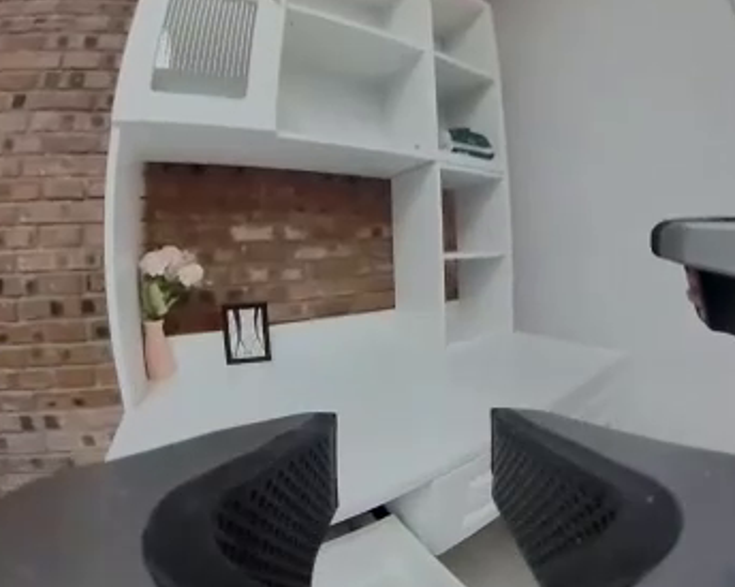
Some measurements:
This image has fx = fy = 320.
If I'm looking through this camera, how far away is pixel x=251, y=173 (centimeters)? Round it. Roughly 87 centimeters.
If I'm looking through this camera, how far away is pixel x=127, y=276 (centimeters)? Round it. Roughly 60 centimeters.
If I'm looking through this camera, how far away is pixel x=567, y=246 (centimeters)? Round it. Roughly 105 centimeters.
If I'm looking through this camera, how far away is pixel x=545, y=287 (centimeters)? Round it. Roughly 116 centimeters.
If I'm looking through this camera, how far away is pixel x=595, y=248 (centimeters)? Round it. Roughly 96 centimeters.
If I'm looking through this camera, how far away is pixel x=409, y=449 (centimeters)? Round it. Roughly 43 centimeters.
